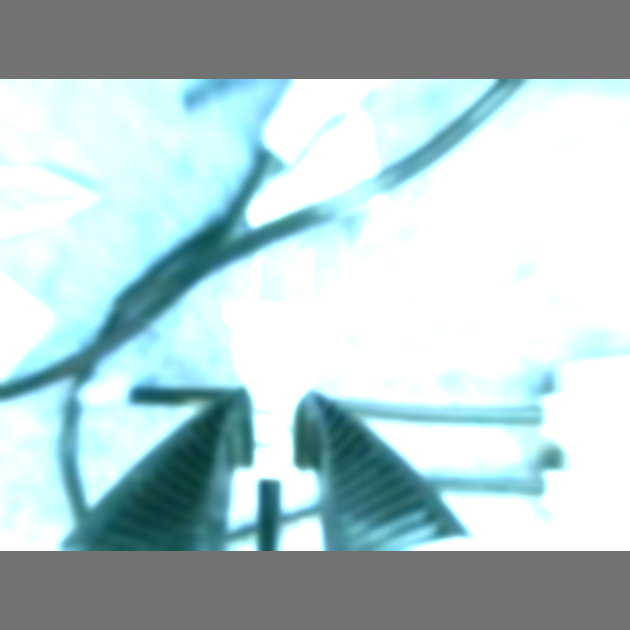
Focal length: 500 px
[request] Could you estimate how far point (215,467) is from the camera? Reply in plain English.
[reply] It's 0.100 metres away.
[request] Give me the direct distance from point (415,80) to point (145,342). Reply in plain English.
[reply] Best guess: 0.104 metres.
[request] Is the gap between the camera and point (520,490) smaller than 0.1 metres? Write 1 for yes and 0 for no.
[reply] 0
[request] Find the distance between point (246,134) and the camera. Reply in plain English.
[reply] Maybe 0.135 metres.
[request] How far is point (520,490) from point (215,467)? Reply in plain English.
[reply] Looks like 0.109 metres.
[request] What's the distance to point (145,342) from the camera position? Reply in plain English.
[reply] Its depth is about 0.142 metres.
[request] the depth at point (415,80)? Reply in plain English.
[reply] The depth is 0.135 metres.
